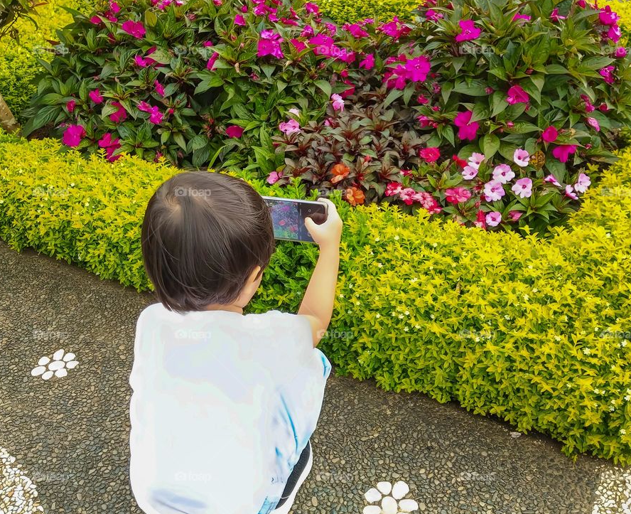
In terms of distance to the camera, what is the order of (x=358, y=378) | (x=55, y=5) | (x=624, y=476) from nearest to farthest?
(x=624, y=476), (x=358, y=378), (x=55, y=5)

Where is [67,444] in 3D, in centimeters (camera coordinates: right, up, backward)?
(-100, -76, -227)

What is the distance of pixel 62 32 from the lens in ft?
11.6

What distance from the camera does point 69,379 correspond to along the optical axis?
2.54 metres

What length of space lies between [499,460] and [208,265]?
1516mm

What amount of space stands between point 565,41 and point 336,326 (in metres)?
1.89

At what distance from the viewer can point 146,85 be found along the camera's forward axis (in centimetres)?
333

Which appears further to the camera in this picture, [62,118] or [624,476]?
[62,118]

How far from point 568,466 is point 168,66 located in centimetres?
297

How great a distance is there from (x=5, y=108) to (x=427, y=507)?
3.49 metres

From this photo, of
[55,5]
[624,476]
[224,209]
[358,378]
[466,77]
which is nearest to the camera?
[224,209]

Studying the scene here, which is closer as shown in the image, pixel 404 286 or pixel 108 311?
pixel 404 286

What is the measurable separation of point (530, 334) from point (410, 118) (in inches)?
61.2

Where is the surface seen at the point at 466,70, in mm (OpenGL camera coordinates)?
(795, 984, -2946)

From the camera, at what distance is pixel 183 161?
11.4ft

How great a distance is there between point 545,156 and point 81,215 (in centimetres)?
240

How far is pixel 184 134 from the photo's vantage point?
3.38 m

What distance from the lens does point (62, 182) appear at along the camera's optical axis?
9.90 ft

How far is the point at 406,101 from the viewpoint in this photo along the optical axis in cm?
308

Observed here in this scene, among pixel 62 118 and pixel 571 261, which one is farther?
pixel 62 118

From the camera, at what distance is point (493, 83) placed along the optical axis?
290 cm

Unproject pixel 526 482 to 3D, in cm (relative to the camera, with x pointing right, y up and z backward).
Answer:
(78, -83, -205)

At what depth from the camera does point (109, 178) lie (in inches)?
118
